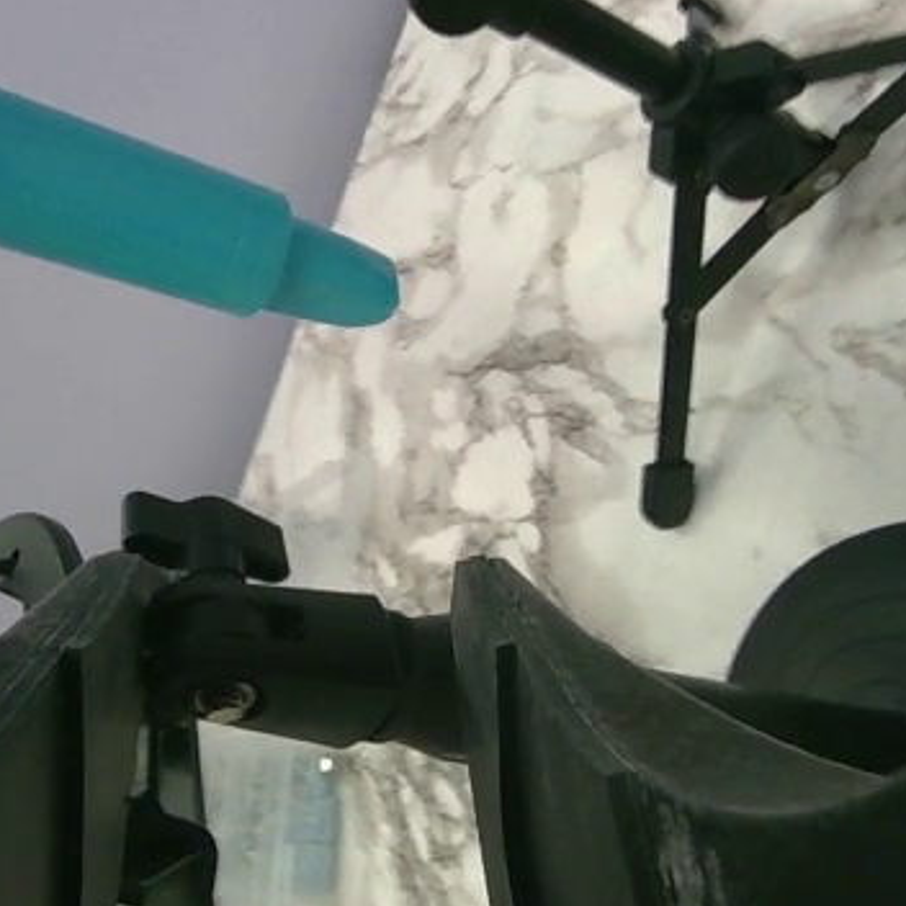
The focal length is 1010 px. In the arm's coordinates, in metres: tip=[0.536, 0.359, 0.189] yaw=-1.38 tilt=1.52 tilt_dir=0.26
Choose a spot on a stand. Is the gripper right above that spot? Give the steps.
Stand: pixel (732, 140)
Where the gripper would land: (360, 595)
Offset right in the picture ≈ 0.030 m
Offset up in the picture ≈ 0.136 m
Picture right, in the arm's axes = (cos(yaw), sin(yaw)) = (cos(-1.38), sin(-1.38)) = (0.190, -0.982)
Picture up, in the arm's axes = (-sin(yaw), cos(yaw)) = (0.982, 0.190)
Move = offset right × picture right + offset up × picture up = 0.030 × (0.190, -0.982) + 0.136 × (0.982, 0.190) = (0.139, -0.004) m
New position = tip + move = (0.536, 0.359) + (0.139, -0.004) = (0.675, 0.355) m
Distance to move = √(0.139² + (-0.004)²) = 0.139 m
Lined up (within 0.02 m)? 0.139 ≥ 0.02, so no
